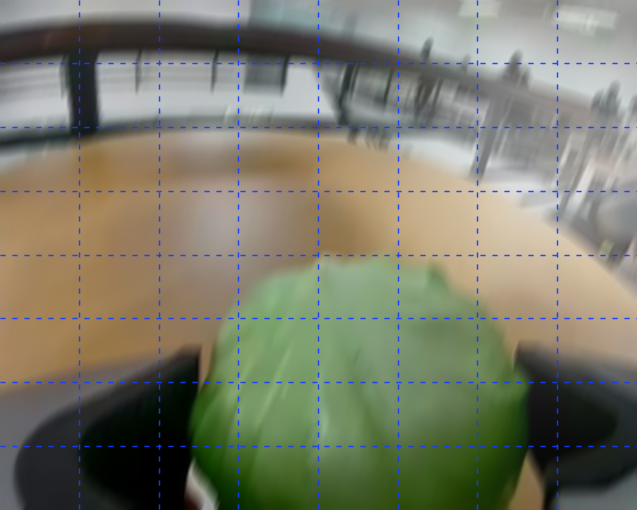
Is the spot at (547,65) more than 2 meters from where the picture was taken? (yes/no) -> Yes.
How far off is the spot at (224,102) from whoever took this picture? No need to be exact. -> It's roughly 4.9 meters from the lens.
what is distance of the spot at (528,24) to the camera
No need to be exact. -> Maybe 3.9 meters.
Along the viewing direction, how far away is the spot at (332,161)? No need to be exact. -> About 0.5 meters from the camera.
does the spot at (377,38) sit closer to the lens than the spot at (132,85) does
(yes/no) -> No.
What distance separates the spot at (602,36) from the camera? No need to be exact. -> I'd estimate 2.9 meters.
